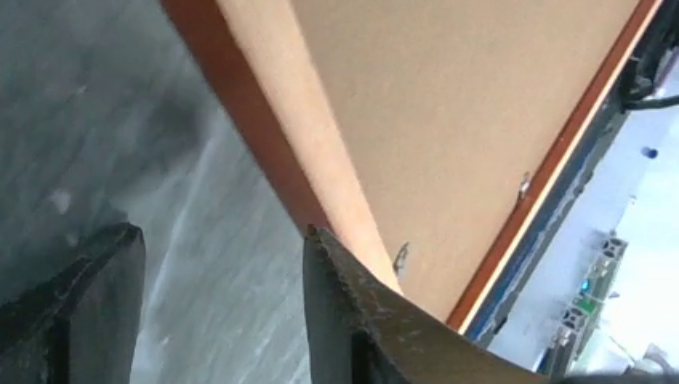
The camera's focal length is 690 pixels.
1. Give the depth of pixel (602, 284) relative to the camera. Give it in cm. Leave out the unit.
102.9
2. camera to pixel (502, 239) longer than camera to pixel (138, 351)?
Yep.
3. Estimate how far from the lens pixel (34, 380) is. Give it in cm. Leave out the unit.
7.5
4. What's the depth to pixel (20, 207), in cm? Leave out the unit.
11.8
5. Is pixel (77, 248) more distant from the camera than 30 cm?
Nope.
